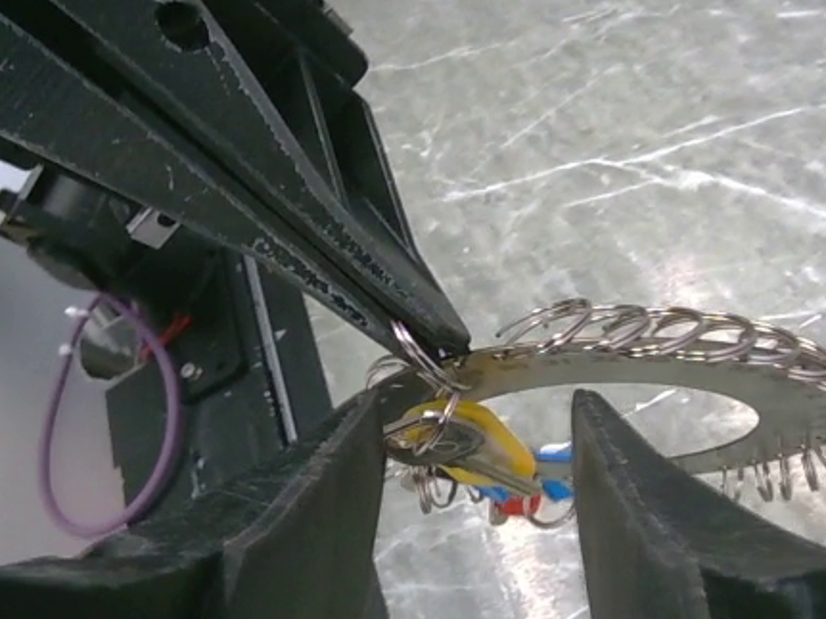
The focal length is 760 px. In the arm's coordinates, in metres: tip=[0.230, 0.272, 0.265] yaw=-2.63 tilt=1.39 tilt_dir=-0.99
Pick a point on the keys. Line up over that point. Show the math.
Keys: at (478, 441)
Where the gripper would land: (676, 592)
Gap right in the picture ≈ -0.011 m
Gap up in the picture ≈ 0.004 m
Picture right, in the arm's axes = (cos(yaw), sin(yaw)) = (cos(-2.63), sin(-2.63)) = (-0.872, -0.490)
Picture up, in the arm's axes = (-sin(yaw), cos(yaw)) = (0.490, -0.872)
Move = gap right × picture right + gap up × picture up = -0.011 × (-0.872, -0.490) + 0.004 × (0.490, -0.872) = (0.012, 0.002) m
Target = tip + move = (0.230, 0.272) + (0.012, 0.002) = (0.242, 0.274) m
Distance to move = √(0.012² + 0.002²) = 0.012 m
Lined up before moving (within 0.02 m)? 0.012 < 0.02, so yes
